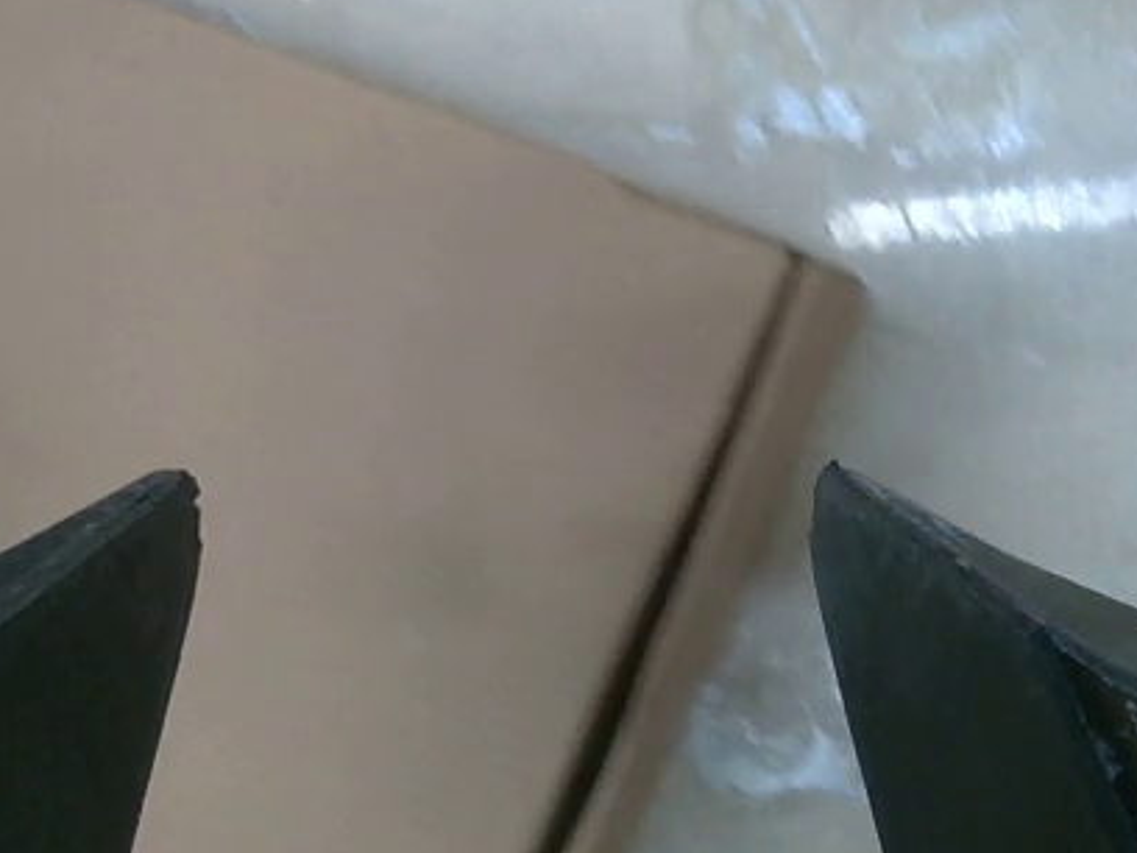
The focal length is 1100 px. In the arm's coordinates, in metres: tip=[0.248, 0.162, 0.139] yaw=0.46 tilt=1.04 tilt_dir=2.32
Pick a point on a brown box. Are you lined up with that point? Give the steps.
Brown box: at (483, 397)
Going straight down, the gripper lands at: (634, 485)
Gap right in the picture ~ -0.030 m
Gap up in the picture ~ 0.017 m
Picture right, in the arm's axes = (cos(yaw), sin(yaw)) = (cos(0.46), sin(0.46)) = (0.896, 0.444)
Picture up, in the arm's axes = (-sin(yaw), cos(yaw)) = (-0.444, 0.896)
Move = gap right * picture right + gap up * picture up = -0.030 * (0.896, 0.444) + 0.017 * (-0.444, 0.896) = (-0.034, 0.002) m
Target = tip + move = (0.248, 0.162) + (-0.034, 0.002) = (0.214, 0.164) m
Length of the move = sqrt((-0.034)**2 + 0.002**2) = 0.034 m
Lined up (within 0.02 m)? 0.034 >= 0.02, so no
